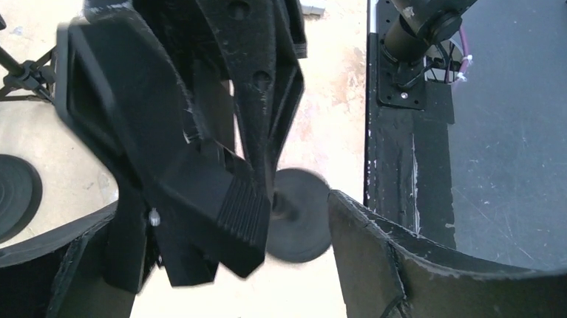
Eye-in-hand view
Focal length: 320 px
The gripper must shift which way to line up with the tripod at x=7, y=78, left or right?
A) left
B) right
A)
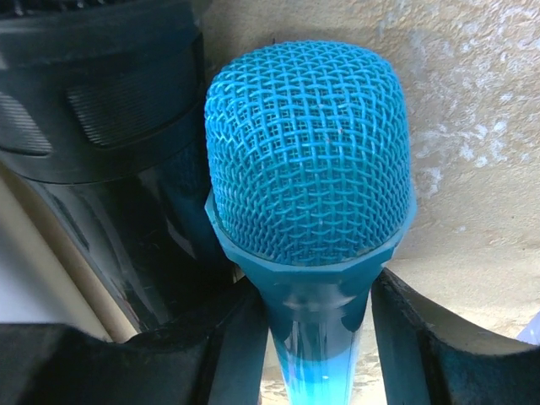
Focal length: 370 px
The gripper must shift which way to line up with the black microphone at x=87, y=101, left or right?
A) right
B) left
B)
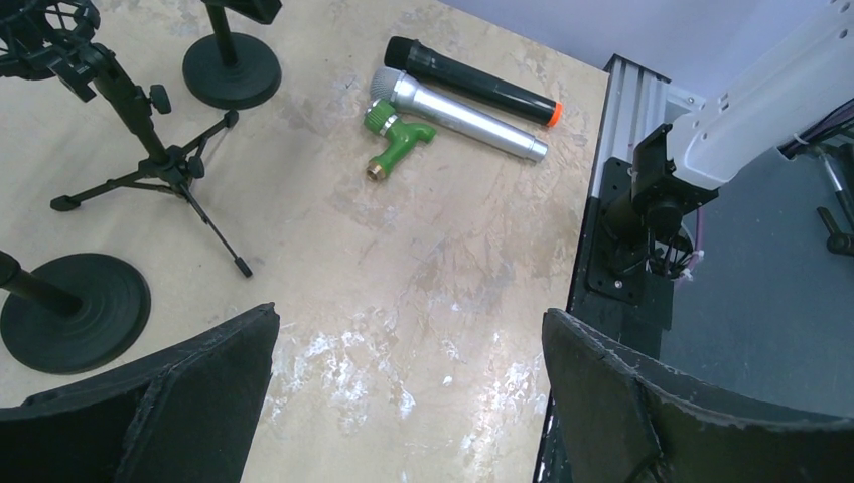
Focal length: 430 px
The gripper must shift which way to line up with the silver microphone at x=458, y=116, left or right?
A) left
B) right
B)
